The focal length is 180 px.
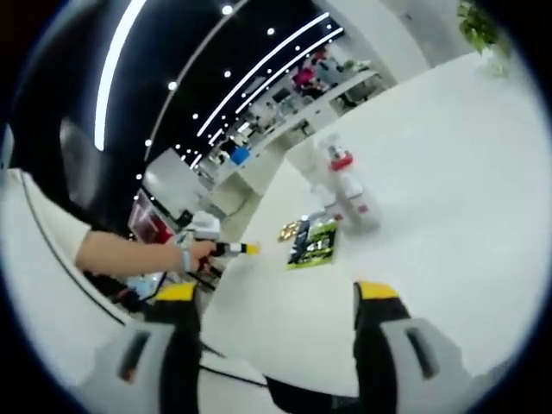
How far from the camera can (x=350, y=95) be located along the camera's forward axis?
104.29 inches

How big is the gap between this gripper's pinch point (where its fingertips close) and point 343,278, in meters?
0.178

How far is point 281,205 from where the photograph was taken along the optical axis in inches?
25.33

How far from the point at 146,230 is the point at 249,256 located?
0.508 metres

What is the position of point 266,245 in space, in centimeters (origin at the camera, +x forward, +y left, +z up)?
(51.6, 2.9, -11.8)

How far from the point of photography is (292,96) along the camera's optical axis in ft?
15.438

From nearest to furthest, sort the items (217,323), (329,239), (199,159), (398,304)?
(398,304)
(329,239)
(217,323)
(199,159)

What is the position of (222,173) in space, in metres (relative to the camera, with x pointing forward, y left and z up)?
(3.454, 1.076, 0.618)

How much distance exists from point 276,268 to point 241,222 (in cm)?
280.3

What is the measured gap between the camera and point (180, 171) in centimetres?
426.0

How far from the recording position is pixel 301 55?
4.402 m

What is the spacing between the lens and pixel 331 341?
0.190m

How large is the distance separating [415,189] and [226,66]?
4.464 metres

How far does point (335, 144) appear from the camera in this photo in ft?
0.860

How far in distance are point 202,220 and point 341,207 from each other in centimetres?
33.2

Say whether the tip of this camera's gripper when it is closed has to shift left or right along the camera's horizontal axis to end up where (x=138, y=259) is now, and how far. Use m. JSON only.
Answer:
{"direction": "left", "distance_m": 0.311}

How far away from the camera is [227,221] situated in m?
3.864

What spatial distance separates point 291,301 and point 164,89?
355.9cm

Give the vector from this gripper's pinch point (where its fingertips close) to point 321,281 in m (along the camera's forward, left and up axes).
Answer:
(0.162, -0.066, -0.080)

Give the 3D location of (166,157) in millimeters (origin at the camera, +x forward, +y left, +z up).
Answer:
(4116, 2980, 1283)

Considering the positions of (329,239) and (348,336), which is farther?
(329,239)

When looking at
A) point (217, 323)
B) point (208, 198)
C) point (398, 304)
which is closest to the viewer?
point (398, 304)

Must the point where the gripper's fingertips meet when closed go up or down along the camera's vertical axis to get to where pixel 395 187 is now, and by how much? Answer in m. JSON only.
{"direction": "up", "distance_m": 0.090}

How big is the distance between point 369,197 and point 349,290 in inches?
5.89

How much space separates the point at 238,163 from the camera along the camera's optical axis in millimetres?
3150

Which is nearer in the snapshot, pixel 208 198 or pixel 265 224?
pixel 265 224

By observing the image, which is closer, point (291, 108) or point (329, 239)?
point (329, 239)
